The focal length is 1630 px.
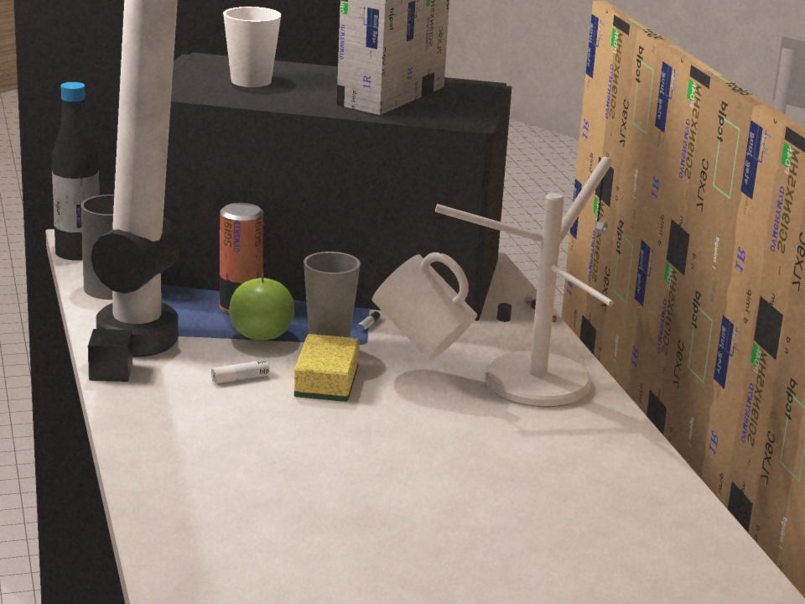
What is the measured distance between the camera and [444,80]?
211.4 centimetres

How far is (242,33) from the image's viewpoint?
6.692 ft

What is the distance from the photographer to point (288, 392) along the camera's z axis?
1849mm

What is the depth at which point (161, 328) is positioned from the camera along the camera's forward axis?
1.908 metres

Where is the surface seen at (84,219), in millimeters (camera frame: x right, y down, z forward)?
(-395, -102, 2027)

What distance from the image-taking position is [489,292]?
2138 mm

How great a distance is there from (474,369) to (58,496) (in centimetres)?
114.7

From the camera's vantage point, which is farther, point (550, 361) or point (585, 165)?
point (585, 165)

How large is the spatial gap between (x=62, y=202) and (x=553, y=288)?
2.259ft

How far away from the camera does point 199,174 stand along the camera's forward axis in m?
2.035

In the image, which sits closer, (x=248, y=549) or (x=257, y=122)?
(x=248, y=549)

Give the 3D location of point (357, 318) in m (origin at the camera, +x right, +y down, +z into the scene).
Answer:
(-0.056, 0.020, 2.041)

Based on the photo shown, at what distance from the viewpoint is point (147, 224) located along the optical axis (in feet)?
6.110

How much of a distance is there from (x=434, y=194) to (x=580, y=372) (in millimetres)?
286

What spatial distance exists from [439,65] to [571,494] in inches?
26.18

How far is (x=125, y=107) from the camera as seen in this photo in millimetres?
1806

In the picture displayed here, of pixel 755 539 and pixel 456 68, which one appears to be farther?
pixel 456 68
